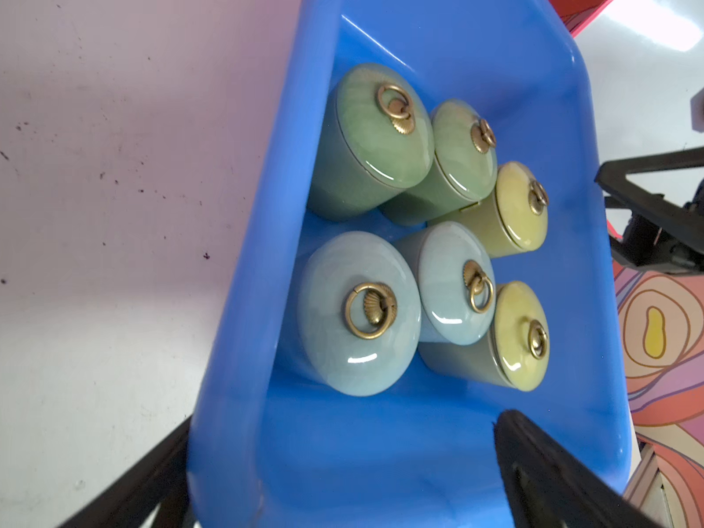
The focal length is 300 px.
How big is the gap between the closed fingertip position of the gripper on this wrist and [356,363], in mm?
38

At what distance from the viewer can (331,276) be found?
0.137m

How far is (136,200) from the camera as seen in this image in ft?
0.599

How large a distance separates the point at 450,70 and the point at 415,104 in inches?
6.29

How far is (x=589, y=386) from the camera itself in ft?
0.720

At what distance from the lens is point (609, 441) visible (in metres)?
0.201

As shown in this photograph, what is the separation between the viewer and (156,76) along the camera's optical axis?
19.9 cm

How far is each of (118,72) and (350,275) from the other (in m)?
0.196

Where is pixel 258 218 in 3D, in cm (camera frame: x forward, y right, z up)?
(9.2, -2.9, 1.3)

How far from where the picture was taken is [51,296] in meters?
0.157

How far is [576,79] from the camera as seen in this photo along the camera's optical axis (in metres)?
0.275

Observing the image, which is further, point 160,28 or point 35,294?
point 160,28

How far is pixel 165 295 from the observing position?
18.4cm

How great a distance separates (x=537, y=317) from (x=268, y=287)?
0.191 m

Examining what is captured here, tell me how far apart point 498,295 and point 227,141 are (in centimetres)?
21.9

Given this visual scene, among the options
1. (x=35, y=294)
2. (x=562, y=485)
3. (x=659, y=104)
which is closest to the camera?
(x=562, y=485)

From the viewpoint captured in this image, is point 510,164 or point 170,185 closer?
point 170,185

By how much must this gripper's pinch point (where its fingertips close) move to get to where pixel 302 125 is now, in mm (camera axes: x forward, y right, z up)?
(7, -18, 95)

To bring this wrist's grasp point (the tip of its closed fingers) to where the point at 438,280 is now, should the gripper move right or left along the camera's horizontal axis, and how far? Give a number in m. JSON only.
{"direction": "right", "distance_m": 0.049}

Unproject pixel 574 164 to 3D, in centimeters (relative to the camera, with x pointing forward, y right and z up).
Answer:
(26.4, 20.2, 8.5)

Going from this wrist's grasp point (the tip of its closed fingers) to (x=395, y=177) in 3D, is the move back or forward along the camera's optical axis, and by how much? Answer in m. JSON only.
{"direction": "forward", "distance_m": 0.075}

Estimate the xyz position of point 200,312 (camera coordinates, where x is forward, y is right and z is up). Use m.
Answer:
(0.193, -0.098, -0.029)

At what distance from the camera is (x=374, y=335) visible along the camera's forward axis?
0.132m

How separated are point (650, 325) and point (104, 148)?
86.1 centimetres

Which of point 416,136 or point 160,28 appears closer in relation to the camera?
point 416,136

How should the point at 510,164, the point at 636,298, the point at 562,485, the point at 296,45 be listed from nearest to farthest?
the point at 562,485, the point at 296,45, the point at 510,164, the point at 636,298

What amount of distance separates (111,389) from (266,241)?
0.148 m
